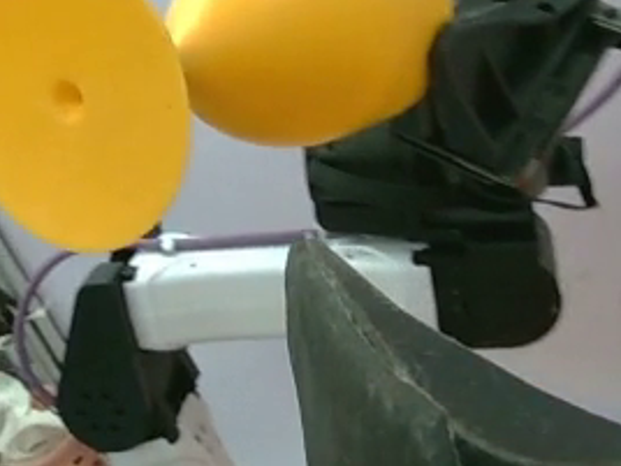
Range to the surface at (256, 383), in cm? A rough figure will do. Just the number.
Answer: 98
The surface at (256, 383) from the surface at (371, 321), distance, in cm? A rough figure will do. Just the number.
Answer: 88
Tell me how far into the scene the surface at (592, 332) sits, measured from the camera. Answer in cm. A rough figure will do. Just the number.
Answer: 89
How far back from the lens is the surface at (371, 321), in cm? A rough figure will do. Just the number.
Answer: 11
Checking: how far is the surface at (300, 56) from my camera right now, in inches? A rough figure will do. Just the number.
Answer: 11
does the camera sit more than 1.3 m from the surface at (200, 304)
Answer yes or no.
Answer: no
